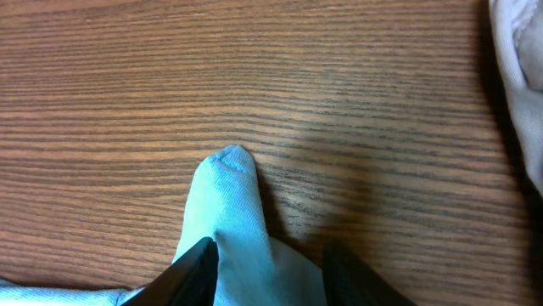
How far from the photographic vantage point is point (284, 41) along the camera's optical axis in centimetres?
12.5

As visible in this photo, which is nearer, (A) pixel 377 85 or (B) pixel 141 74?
(A) pixel 377 85

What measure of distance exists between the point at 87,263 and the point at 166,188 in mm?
54

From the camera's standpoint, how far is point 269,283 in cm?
9.9

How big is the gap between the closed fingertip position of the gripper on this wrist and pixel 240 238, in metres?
0.011

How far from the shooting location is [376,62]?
0.116m

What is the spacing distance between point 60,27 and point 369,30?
0.163 m

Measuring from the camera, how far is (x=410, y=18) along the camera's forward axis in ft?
0.377

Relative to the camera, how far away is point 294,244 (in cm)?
11.3

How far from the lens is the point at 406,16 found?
115mm

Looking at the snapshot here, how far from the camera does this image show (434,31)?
0.112 metres

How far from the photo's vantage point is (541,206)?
9.8 cm

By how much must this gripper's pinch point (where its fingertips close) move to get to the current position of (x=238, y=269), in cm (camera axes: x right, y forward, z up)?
(-1.1, 0.2, -0.7)

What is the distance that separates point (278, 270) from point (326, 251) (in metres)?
0.021

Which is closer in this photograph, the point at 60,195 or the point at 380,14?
the point at 380,14

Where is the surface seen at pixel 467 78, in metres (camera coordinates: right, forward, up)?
(0.078, 0.108, 0.029)

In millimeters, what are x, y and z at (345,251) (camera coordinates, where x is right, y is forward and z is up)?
(23, 81, -29)

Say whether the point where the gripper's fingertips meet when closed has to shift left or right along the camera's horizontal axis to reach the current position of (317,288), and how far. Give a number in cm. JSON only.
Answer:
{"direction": "right", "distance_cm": 1.9}

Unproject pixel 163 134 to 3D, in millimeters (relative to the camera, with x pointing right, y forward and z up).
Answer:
(-51, 131, 8)

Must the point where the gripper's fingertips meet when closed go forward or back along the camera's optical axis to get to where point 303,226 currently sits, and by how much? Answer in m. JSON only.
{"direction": "forward", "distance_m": 0.019}

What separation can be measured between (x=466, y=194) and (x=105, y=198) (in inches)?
6.18

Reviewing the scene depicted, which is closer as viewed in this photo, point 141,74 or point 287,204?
point 287,204

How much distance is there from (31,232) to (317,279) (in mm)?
144

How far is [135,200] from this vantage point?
13.0cm

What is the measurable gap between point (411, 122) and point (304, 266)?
7.1 cm
